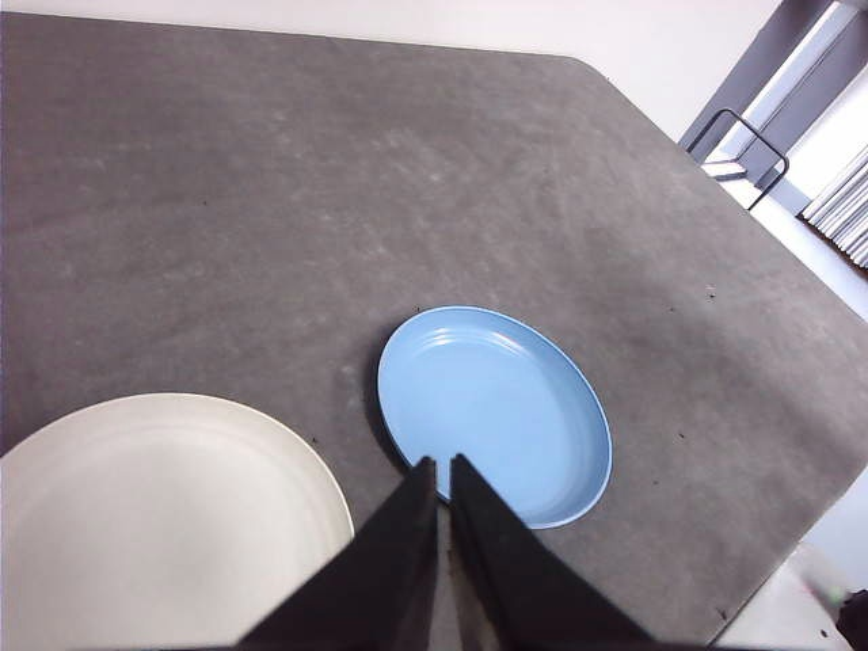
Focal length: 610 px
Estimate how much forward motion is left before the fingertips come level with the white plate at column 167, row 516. Around 19.0 cm.
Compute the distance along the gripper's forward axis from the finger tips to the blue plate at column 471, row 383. Around 35.4 cm.
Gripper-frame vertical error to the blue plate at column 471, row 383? Down 15.1 cm.
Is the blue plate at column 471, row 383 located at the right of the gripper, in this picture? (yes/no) Yes.
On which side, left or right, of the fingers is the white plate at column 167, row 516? Left.
